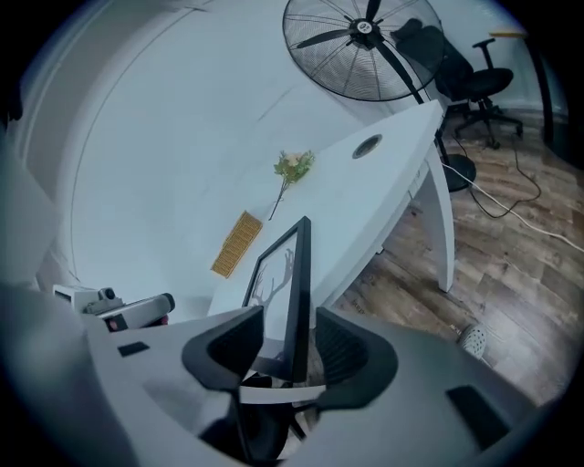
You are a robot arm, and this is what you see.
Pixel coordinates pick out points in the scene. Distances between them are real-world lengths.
As the crow flies, point (225, 233) to point (253, 285) is 20.8 inches.
Seen from the camera, point (253, 285) lies at a depth of 8.8 inches.
Ranking point (339, 305) and point (225, 233) by depth, the farther comes out as point (339, 305).
Looking through the camera, point (269, 159) is about 23.6 inches away.
The real-world distance between point (381, 156) and point (253, 144) is approximately 23.5 inches.
Measured from the camera, point (253, 144) is 22.1 inches away.
Looking through the camera, point (381, 156) is about 6.2 inches away.
Measured from the camera, point (184, 176) is 20.8 inches away.
